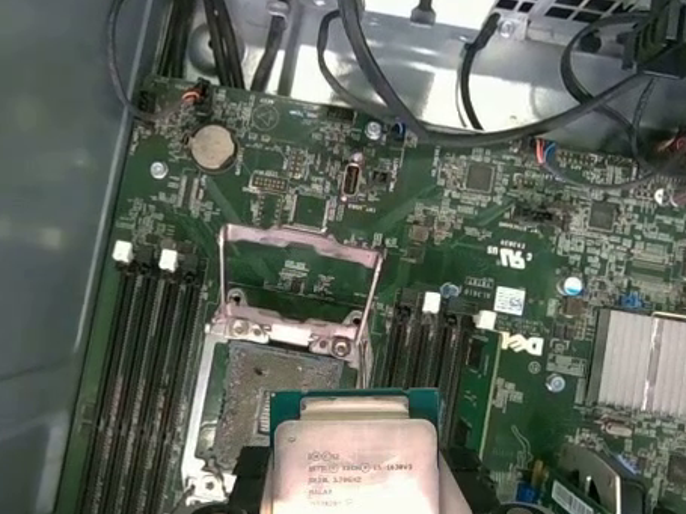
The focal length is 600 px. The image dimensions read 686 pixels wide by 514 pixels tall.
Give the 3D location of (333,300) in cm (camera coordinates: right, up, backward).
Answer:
(-0.4, -2.0, -27.2)

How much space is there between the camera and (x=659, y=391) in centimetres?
26.2

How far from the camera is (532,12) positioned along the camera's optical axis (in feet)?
0.932

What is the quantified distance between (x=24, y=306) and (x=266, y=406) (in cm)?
10.9

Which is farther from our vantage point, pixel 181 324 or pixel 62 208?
pixel 181 324

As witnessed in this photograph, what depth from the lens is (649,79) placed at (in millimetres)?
262

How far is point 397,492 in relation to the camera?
0.155m

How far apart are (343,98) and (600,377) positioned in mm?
172

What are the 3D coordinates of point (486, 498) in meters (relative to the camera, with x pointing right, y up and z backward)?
(0.030, -0.050, -0.126)

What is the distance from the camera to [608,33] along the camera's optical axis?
292 millimetres

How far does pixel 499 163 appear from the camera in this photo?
277 mm

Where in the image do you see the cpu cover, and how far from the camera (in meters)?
(300, 240), 0.273 meters

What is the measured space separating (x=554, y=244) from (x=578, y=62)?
0.094 m

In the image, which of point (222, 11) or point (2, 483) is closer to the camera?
point (2, 483)

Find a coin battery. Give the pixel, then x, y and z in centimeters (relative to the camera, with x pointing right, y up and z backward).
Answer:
(208, 143), at (-6.1, 5.2, -27.0)

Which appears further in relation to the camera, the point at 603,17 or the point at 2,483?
the point at 603,17

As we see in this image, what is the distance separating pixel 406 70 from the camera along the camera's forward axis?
292mm

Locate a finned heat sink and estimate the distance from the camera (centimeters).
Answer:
(650, 361), 26.3 centimeters

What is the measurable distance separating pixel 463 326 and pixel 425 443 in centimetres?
11.6

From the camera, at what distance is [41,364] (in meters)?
0.233
